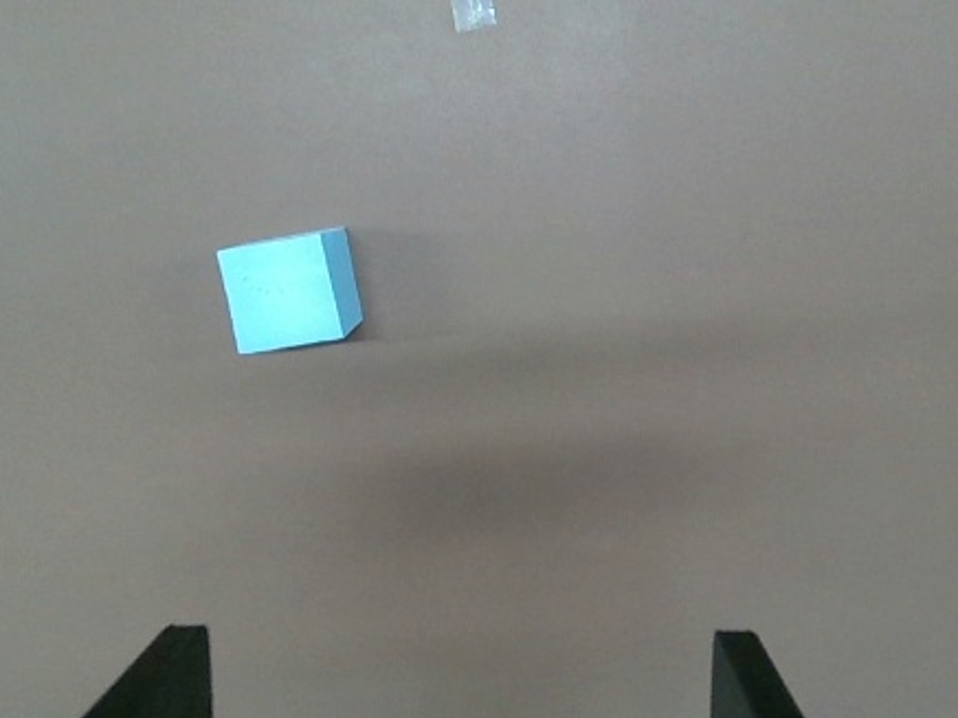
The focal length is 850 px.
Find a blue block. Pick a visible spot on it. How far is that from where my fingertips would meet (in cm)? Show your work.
Where the fingertips would meet: at (465, 647), depth ≈ 16.4 cm
Blue block: at (288, 284), depth ≈ 46.6 cm
Forward = object depth − fingertip depth = 46.6 − 16.4 = 30.2 cm
Right of the fingertips ≈ -11.6 cm
Down from the fingertips ≈ -8.5 cm
Total distance = √(forward² + right² + down²) = √(30.2² + (-11.6)² + (-8.5)²) = 33.4 cm
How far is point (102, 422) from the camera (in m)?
0.551
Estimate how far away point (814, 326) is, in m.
0.535
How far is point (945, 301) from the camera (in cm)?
53.1
